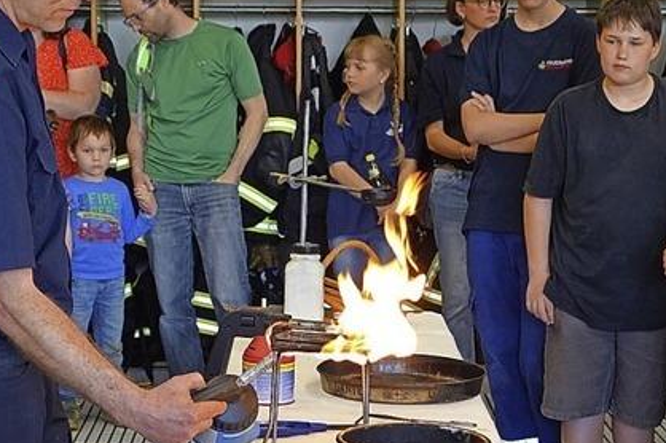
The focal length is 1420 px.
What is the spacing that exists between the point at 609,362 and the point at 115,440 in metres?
2.07

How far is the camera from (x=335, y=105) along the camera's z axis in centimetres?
585

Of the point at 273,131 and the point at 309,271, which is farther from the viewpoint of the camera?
the point at 273,131

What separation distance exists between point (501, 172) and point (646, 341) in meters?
0.67

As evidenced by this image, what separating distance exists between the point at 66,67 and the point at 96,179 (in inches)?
18.2

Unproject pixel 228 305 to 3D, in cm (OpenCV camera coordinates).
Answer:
(-41, 33, 559)

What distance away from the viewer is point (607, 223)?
375 centimetres

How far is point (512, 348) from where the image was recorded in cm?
422

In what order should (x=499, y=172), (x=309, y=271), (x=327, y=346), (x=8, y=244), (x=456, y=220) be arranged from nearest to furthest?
(x=8, y=244)
(x=327, y=346)
(x=309, y=271)
(x=499, y=172)
(x=456, y=220)

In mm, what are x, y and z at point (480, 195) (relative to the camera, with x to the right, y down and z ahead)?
(431, -77, 4182)

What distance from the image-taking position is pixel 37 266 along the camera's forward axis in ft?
7.10

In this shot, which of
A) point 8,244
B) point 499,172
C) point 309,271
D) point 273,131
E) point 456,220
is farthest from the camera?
point 273,131

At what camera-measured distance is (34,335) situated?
6.55 feet

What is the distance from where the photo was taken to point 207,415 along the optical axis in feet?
6.79

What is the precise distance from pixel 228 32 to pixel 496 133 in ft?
5.86

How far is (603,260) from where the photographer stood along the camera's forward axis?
148 inches

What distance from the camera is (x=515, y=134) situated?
13.3 ft

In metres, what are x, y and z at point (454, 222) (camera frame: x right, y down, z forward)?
(0.44, 0.00, 5.20)

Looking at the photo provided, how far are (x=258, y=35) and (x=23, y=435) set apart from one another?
15.5ft

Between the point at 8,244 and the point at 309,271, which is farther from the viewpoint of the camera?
the point at 309,271

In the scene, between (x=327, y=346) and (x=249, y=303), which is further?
(x=249, y=303)

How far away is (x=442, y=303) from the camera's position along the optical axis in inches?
214

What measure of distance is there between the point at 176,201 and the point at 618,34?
2.34 m
